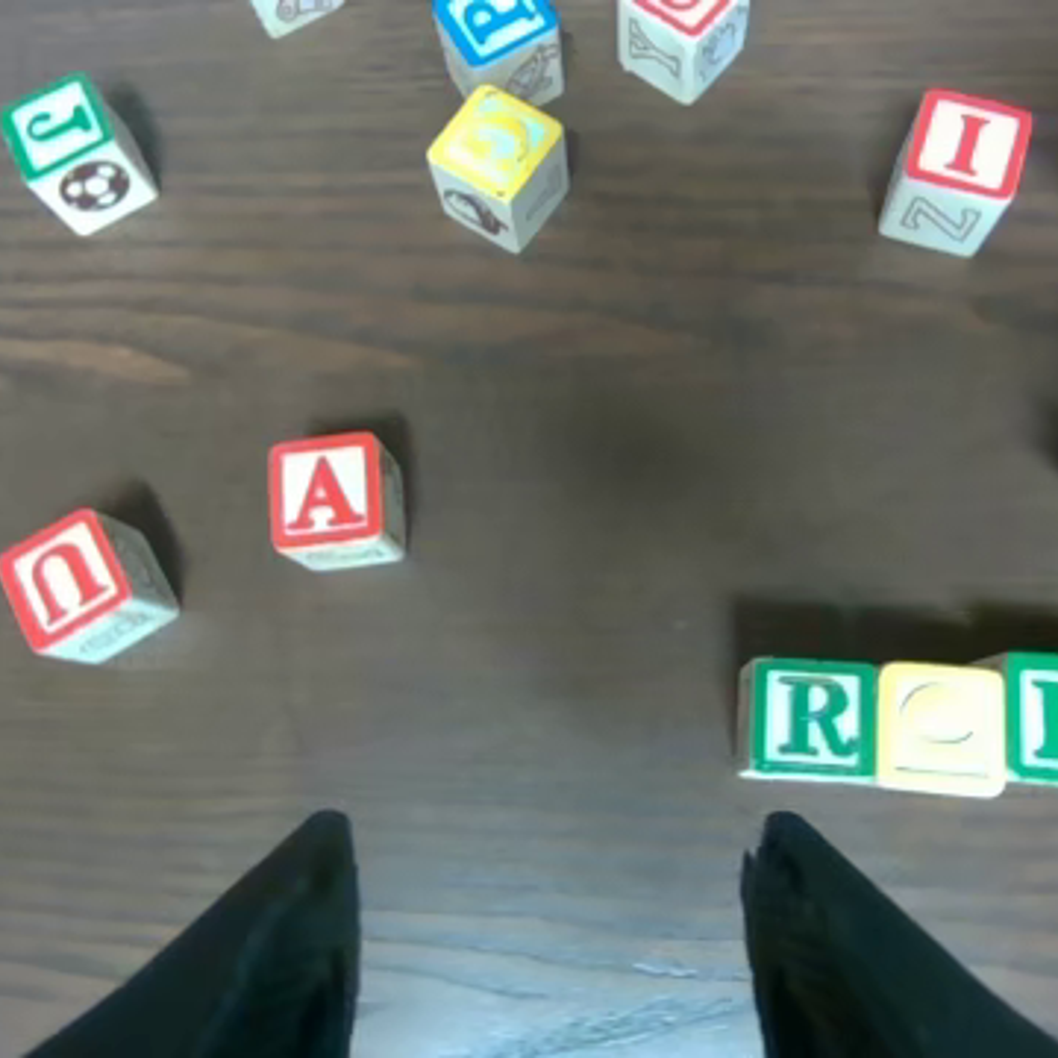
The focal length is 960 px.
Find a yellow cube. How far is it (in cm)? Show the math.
Position in the image: (498, 163)
Edges: (461, 225), (538, 110)
Size in pixels = √((538 − 461)² + (225 − 110)²) = 138 px
Actual size ≈ 4.1 cm
Distance from the camera = focal length × actual size ÷ size in pixels = 960 × 4.1 ÷ 138 = 28.5 cm
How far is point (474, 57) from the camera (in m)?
0.28
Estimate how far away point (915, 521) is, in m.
0.27
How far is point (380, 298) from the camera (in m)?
0.30
